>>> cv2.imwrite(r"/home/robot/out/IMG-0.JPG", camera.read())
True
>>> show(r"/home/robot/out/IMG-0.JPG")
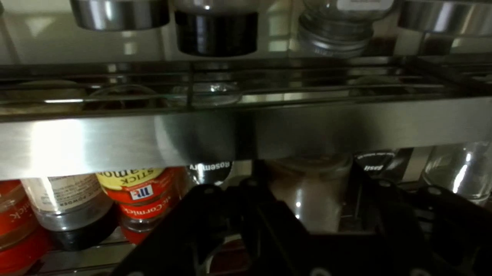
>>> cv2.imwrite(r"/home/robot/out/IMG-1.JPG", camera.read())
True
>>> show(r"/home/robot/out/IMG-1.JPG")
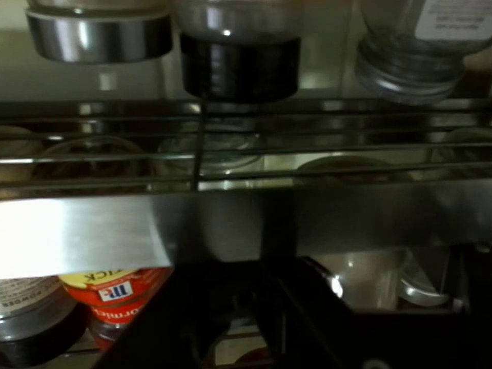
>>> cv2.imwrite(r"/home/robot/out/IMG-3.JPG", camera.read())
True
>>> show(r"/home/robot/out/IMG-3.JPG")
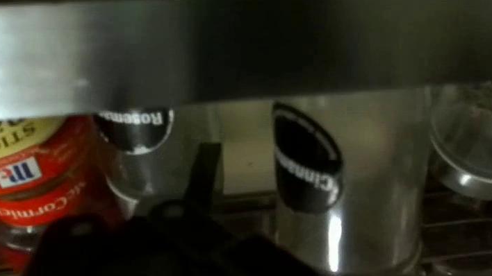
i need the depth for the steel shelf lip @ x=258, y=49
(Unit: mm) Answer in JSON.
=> {"value_mm": 103}
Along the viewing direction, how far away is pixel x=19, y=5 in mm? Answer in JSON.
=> {"value_mm": 93}
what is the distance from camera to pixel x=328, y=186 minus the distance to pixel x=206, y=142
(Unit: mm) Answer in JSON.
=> {"value_mm": -25}
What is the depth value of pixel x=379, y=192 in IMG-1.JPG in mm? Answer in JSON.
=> {"value_mm": 104}
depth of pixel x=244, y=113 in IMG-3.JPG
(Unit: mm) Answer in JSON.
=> {"value_mm": 206}
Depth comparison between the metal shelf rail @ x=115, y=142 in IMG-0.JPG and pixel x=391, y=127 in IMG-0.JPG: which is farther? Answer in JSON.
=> {"value": "pixel x=391, y=127 in IMG-0.JPG"}
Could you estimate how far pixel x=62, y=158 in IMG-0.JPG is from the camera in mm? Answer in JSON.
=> {"value_mm": 110}
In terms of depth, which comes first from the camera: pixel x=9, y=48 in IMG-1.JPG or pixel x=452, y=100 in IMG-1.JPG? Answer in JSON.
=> {"value": "pixel x=9, y=48 in IMG-1.JPG"}
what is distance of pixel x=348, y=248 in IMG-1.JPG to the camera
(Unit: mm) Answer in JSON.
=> {"value_mm": 113}
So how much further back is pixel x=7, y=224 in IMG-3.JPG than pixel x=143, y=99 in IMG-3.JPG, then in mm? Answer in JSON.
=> {"value_mm": 67}
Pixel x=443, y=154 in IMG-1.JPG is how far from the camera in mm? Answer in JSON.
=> {"value_mm": 143}
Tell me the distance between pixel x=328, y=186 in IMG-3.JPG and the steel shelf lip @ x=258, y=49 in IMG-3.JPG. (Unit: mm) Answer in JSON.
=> {"value_mm": 51}
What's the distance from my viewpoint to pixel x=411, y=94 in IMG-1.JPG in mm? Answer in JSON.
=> {"value_mm": 140}
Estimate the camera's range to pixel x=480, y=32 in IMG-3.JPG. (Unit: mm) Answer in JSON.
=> {"value_mm": 106}
